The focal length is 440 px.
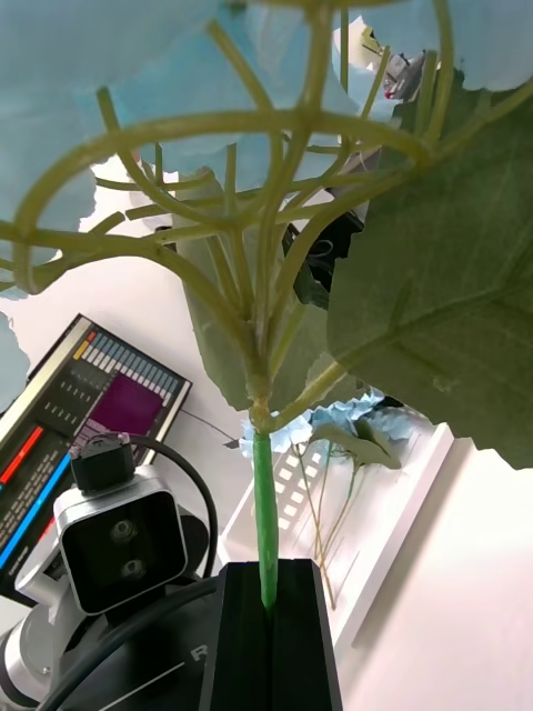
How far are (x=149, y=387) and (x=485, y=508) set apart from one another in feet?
5.645

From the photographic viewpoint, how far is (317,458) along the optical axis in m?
0.758

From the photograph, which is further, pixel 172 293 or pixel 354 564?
pixel 172 293

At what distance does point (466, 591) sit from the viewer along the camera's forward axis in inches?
17.19

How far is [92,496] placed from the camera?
0.530 feet

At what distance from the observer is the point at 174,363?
2135 mm

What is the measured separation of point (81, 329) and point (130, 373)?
293 millimetres

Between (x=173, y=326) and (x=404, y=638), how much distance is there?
1.836 m

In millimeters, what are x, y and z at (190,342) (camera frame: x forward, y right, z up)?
(2169, -349, 71)

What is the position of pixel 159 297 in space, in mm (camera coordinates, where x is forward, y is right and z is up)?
(2137, -497, 293)

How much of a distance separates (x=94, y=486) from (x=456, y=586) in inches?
17.11

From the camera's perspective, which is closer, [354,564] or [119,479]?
[119,479]

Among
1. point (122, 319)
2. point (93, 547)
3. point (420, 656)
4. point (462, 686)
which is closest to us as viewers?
point (93, 547)

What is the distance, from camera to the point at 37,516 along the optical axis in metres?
1.651

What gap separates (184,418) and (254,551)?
4.671ft

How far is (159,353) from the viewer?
2115 mm

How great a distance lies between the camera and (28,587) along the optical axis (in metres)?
0.278

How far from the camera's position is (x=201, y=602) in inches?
7.12

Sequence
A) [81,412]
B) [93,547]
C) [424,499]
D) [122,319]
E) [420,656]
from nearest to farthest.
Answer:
[93,547], [420,656], [424,499], [81,412], [122,319]

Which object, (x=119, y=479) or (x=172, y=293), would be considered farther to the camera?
(x=172, y=293)

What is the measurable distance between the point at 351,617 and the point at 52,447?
154.2 cm

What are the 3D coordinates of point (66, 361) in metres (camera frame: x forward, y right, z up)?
(1.877, -0.840, -0.020)

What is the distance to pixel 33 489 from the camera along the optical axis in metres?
1.661
